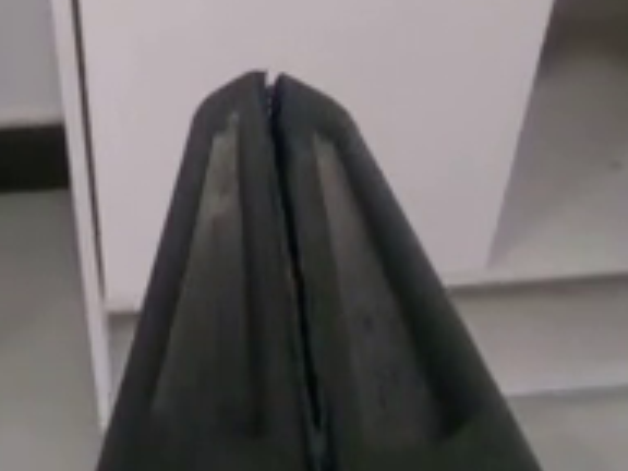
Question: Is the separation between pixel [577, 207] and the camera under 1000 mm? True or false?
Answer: True.

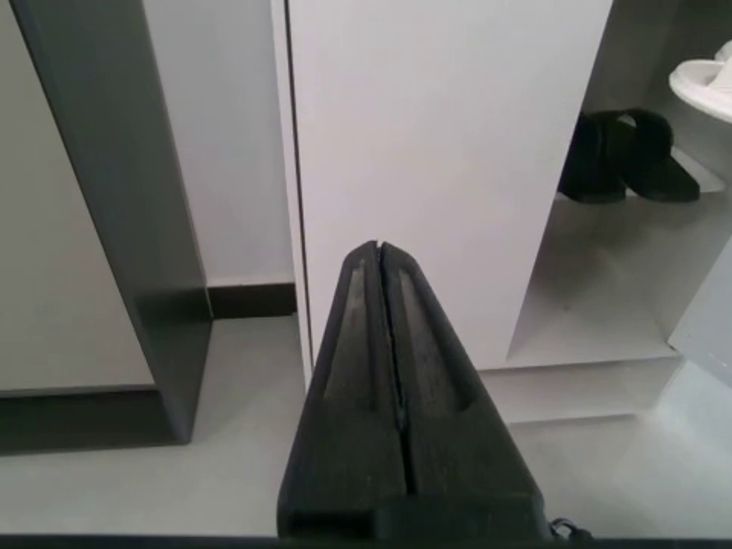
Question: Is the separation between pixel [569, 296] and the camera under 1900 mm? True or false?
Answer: True.

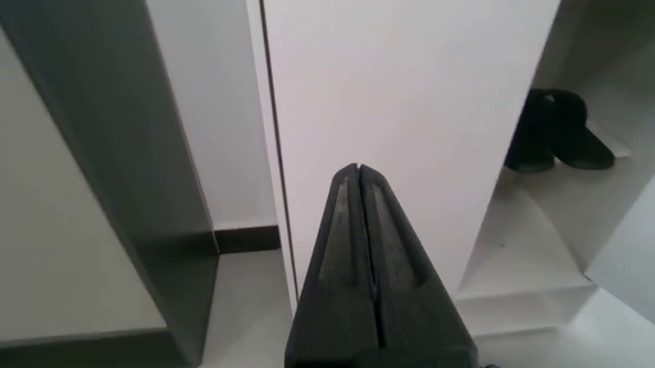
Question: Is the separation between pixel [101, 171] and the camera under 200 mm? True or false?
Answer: False.

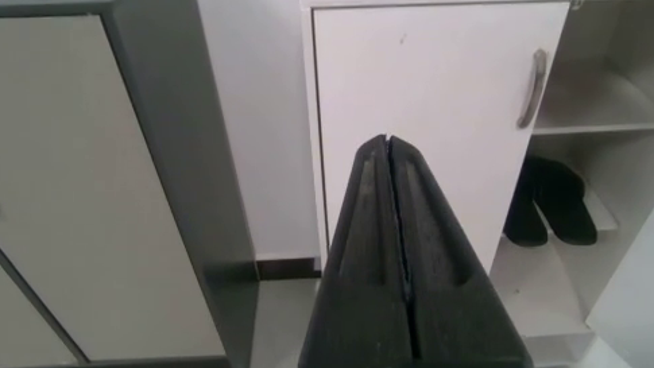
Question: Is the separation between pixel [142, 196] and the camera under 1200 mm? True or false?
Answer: True.

